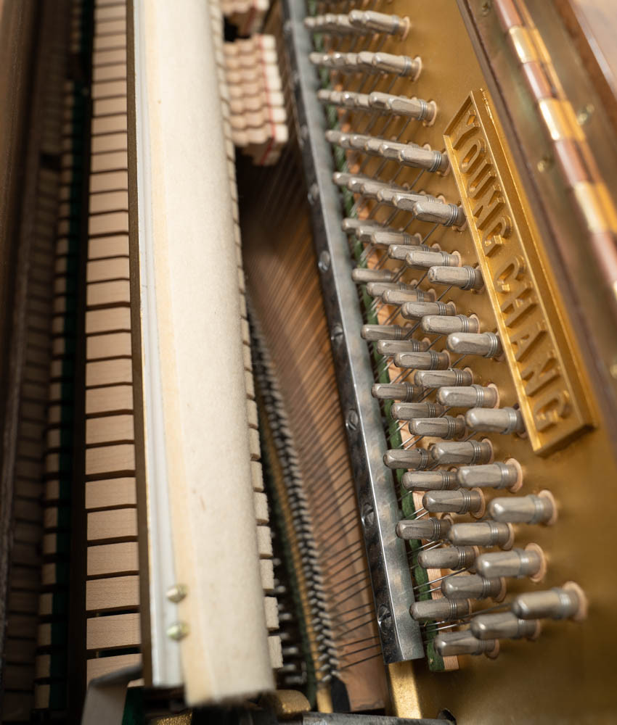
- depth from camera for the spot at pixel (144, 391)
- About 48.2 centimeters
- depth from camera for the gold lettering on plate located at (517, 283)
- About 48.7 centimeters
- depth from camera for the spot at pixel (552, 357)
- About 45.8 centimeters
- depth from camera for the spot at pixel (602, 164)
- About 44.9 centimeters
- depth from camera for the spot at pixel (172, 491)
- About 45.6 centimeters
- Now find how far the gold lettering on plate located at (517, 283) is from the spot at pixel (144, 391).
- About 17.6 centimeters
